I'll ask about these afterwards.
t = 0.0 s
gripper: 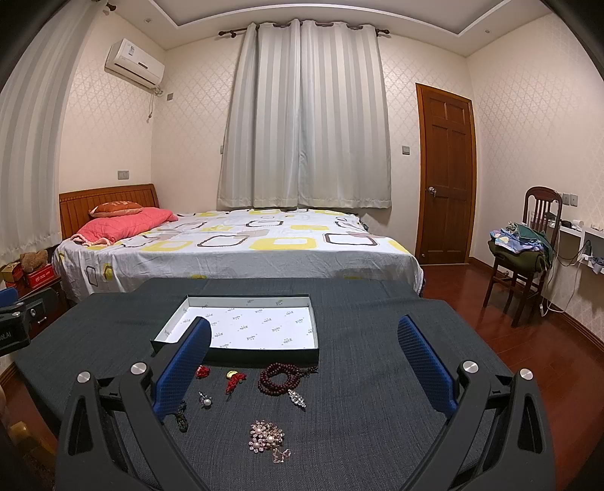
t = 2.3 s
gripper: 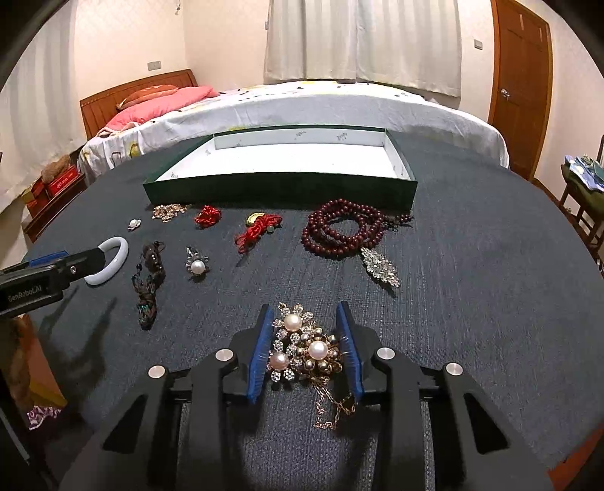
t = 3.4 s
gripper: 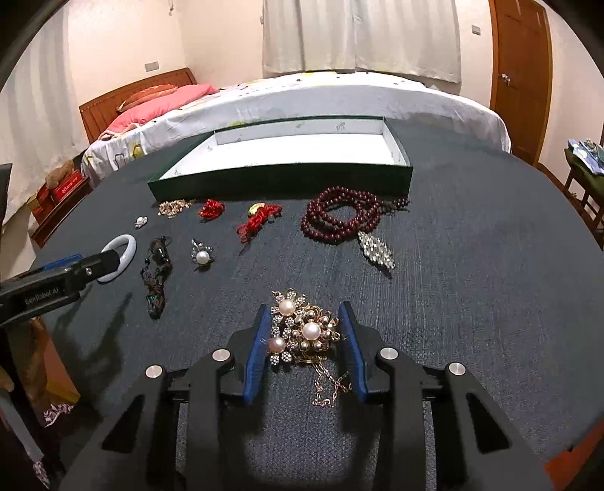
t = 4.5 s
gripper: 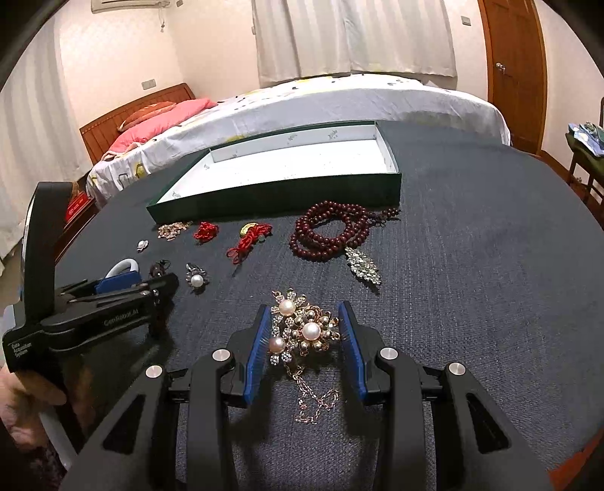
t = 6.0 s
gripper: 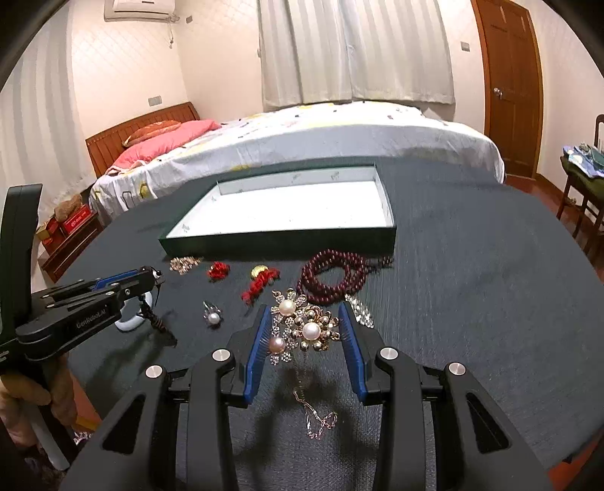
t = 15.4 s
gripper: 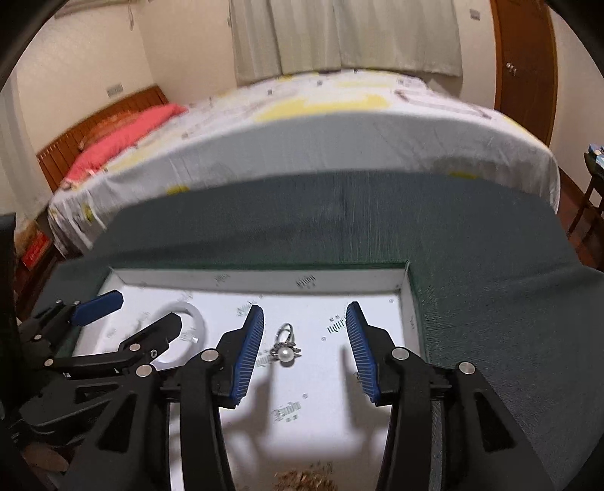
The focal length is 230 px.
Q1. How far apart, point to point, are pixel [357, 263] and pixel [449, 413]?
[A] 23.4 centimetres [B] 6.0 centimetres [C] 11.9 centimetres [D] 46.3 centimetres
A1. [C] 11.9 centimetres

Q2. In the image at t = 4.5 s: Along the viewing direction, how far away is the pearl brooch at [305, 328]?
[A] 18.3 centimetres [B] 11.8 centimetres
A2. [B] 11.8 centimetres

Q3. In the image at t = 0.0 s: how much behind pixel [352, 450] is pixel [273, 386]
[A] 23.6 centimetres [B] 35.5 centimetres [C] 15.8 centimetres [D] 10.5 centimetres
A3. [D] 10.5 centimetres

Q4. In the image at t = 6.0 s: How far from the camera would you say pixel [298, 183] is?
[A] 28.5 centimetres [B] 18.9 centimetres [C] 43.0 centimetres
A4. [C] 43.0 centimetres

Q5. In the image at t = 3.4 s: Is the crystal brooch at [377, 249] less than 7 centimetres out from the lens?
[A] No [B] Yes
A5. [A] No

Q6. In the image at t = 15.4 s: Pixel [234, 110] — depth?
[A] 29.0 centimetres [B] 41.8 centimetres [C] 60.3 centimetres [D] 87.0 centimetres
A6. [C] 60.3 centimetres

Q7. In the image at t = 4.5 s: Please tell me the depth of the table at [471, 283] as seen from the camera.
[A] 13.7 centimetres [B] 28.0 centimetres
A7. [A] 13.7 centimetres

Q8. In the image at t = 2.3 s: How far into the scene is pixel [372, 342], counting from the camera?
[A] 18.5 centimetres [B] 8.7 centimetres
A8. [B] 8.7 centimetres

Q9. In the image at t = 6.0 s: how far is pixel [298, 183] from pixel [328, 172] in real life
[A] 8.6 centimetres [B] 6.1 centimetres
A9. [B] 6.1 centimetres

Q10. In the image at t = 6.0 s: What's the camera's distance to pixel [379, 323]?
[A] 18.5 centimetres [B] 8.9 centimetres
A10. [A] 18.5 centimetres

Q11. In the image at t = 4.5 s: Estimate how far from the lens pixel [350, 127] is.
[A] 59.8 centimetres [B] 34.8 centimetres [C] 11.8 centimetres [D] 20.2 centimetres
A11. [B] 34.8 centimetres

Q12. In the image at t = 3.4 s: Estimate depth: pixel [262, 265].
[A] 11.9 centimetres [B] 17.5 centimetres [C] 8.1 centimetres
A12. [B] 17.5 centimetres

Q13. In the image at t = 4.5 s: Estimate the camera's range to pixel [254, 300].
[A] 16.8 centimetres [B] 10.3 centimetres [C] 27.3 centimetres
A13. [A] 16.8 centimetres

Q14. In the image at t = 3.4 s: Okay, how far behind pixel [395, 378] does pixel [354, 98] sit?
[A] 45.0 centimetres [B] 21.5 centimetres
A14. [A] 45.0 centimetres

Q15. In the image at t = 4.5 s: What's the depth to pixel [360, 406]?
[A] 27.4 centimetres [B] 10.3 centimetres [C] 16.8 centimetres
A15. [B] 10.3 centimetres

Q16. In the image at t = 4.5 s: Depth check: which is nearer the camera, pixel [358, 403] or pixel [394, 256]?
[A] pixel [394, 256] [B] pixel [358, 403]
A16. [B] pixel [358, 403]

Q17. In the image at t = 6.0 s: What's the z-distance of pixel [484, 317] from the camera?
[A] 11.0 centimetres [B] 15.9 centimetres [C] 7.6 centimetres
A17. [B] 15.9 centimetres

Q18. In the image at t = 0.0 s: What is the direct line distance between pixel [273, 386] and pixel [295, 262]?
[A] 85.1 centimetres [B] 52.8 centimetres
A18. [B] 52.8 centimetres

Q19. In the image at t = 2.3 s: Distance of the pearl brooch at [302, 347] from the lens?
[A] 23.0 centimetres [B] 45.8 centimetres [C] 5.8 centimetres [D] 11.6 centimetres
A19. [D] 11.6 centimetres

